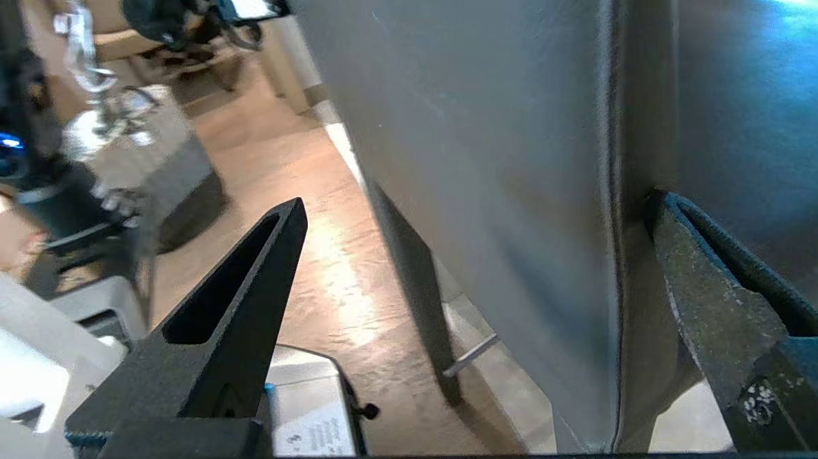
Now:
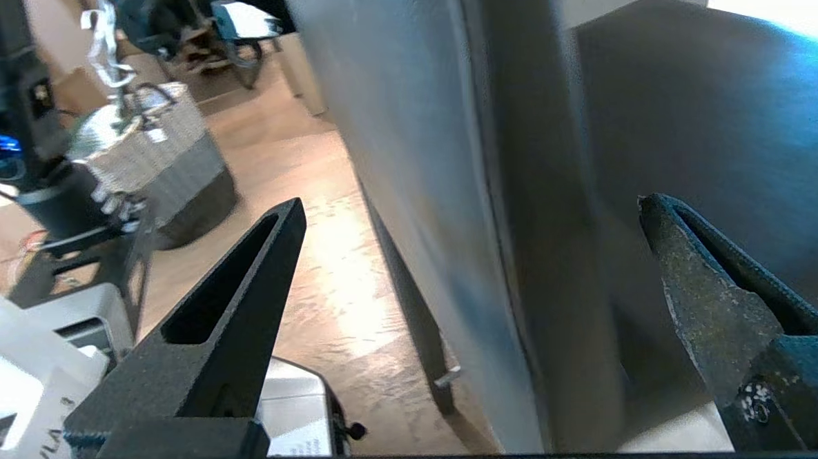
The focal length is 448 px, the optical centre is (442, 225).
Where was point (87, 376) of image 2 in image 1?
[108, 364]
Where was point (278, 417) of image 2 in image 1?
[294, 401]
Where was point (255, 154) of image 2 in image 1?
[241, 155]
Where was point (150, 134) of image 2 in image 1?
[135, 138]
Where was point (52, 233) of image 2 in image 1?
[53, 232]
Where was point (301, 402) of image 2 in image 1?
[315, 385]
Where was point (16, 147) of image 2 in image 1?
[16, 144]
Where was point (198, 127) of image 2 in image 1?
[183, 129]
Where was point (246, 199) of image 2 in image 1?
[236, 200]
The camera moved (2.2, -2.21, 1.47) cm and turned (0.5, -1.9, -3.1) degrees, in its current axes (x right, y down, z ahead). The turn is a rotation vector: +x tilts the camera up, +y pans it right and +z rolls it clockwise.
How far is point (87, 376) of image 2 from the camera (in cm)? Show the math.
Match in image 1: (108, 364)
Lens distortion: small
Without the rotation = (108, 364) rotated by (-0.5, 1.9, 3.1) degrees = (123, 347)
Parallax in x = 123 - 87 = 36 px
Pixels from centre = 123 - 442 = -319 px
Depth = (focal length × move right - pixels from centre × move ahead) / parallax = (448 × 2.2 - (-319) × 1.47) / 36 = (985.6 - (-468.93)) / 36 = 1454.53 / 36 = 40.4 cm
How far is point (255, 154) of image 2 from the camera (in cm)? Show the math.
Match in image 1: (241, 155)
Lens distortion: small
Without the rotation = (241, 155) rotated by (-0.5, 1.9, 3.1) degrees = (263, 150)
Parallax in x = 263 - 255 = 8 px, too small to triangulate
Depth ≈ 173.9 cm
